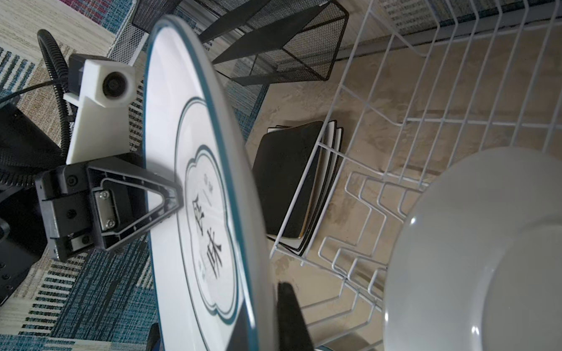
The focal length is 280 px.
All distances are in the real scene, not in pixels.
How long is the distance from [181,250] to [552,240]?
23.3 cm

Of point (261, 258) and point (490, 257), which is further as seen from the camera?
point (490, 257)

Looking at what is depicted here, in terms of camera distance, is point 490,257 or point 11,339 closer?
point 490,257

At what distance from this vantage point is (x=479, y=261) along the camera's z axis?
174 mm

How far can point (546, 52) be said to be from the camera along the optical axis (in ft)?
1.033

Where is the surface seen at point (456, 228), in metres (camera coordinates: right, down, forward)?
(0.102, 0.028, 0.174)

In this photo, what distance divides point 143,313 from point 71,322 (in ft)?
0.545

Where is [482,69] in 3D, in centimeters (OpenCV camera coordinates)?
(25.0, -12.5, 35.2)

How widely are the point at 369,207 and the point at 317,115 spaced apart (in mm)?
234

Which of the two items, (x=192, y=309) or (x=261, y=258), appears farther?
(x=192, y=309)

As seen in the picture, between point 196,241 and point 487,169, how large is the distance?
0.185 meters

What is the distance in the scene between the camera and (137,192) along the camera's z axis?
0.223m

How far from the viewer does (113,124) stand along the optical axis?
0.228 meters

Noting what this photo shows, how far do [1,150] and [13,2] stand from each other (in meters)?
0.535

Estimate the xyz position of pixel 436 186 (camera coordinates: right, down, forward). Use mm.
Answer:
(99, 5, 187)

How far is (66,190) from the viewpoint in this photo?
201mm

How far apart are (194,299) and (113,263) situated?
0.685m

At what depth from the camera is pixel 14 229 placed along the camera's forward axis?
25.2 cm

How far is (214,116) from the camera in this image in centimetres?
7.6

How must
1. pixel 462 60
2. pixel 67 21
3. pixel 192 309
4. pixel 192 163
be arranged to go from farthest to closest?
pixel 67 21
pixel 462 60
pixel 192 309
pixel 192 163

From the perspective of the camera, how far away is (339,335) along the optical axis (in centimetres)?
39.3

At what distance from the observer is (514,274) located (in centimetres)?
17.7

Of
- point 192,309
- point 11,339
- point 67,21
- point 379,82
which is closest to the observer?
point 192,309
